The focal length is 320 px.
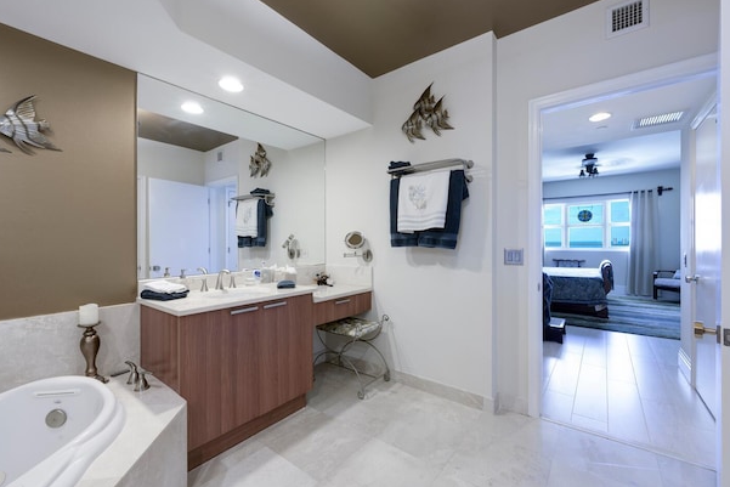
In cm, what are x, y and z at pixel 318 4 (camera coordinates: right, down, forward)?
(-27, -142, 190)

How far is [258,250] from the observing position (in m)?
2.71

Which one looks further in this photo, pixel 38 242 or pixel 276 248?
pixel 276 248

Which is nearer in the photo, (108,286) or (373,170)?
(108,286)

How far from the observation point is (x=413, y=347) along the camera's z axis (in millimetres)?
2593

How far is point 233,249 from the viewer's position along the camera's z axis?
8.35 ft

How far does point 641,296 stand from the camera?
642 centimetres

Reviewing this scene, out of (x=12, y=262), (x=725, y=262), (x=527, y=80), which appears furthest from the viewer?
(x=527, y=80)

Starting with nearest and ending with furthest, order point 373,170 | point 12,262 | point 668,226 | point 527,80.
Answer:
point 12,262 → point 527,80 → point 373,170 → point 668,226

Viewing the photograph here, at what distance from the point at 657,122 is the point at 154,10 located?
14.9 feet

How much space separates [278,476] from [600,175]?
8.03 metres

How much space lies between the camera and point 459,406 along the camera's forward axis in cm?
230

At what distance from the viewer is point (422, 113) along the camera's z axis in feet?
8.19

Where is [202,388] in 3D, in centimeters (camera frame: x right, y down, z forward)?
(-85, 76, 166)

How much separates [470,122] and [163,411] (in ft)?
8.15

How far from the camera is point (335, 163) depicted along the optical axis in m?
3.05

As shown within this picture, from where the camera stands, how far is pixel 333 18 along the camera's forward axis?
79.5 inches

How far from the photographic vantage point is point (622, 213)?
272 inches

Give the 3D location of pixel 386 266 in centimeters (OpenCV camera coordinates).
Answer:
(19, 20, 275)

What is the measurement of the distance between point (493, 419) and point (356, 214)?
6.23ft

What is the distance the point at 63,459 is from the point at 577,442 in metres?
2.45

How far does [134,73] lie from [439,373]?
2.86m
